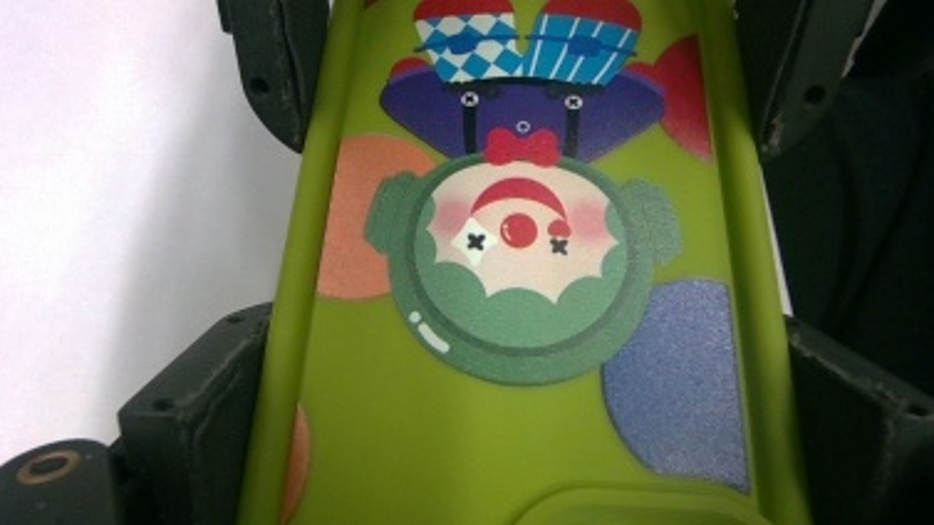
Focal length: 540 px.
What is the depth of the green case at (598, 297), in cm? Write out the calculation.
Real size ≈ 6.6 cm
Opposite edges: (278, 297), (776, 297)
Size in pixels = 776 - 278 = 498 px
Depth = focal length * real size / size in pixels = 540 * 6.6 / 498 = 7.2 cm
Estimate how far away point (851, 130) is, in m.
0.279
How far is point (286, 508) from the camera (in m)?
0.065
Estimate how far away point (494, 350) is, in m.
0.070
